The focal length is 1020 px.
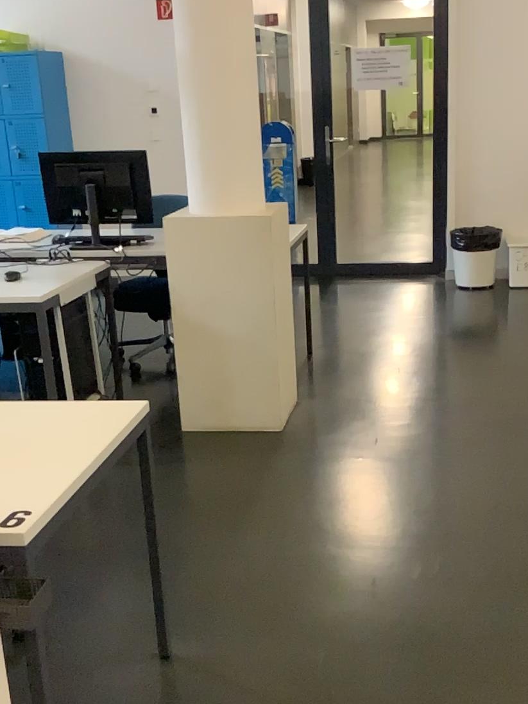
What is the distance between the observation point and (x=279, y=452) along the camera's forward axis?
4284 mm

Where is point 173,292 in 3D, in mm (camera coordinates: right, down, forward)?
(-395, -257, 4536)

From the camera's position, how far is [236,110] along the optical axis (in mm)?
4399

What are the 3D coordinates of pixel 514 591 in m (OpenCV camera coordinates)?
(0.75, 0.71, 2.99)

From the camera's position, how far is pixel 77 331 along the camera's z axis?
461cm

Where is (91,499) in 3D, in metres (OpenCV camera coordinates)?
(-0.65, 0.56, 3.90)

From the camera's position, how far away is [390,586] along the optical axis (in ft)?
10.1

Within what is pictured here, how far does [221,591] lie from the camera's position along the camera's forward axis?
311 cm

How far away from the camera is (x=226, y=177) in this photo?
14.5ft

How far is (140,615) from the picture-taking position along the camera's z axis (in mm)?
3003

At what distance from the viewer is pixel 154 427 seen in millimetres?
4532

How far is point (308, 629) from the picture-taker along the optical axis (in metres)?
2.86
